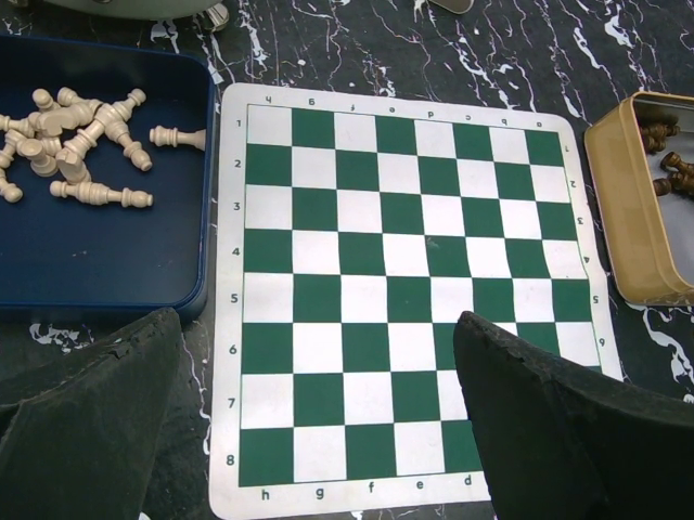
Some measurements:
axial distance tip to the blue tray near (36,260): 127 mm
TCP lateral offset to the blue tray: Left: 198 mm
